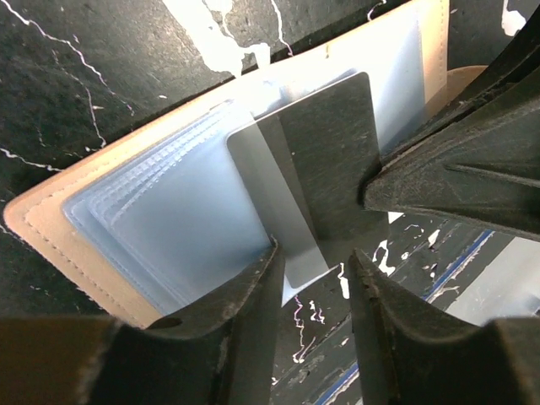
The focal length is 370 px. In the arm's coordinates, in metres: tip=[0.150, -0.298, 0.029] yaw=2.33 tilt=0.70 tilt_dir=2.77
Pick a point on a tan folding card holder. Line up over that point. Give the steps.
Tan folding card holder: at (35, 218)
Spot straight below the gripper: (300, 238)
Gap right in the image ≈ -0.080 m
Gap up in the image ≈ 0.042 m
Image right, in the arm's axes = (cos(yaw), sin(yaw)) = (cos(2.33), sin(2.33)) = (-0.688, 0.725)
Image up, in the arm's axes = (-sin(yaw), cos(yaw)) = (-0.725, -0.688)
Move = gap right × image right + gap up × image up = -0.080 × (-0.688, 0.725) + 0.042 × (-0.725, -0.688) = (0.025, -0.087) m
Goal = tip + move = (0.150, -0.298) + (0.025, -0.087) = (0.175, -0.385) m
Distance to move = √(0.025² + (-0.087)²) = 0.091 m
Already lined up (within 0.02 m)? 0.091 ≥ 0.02, so no
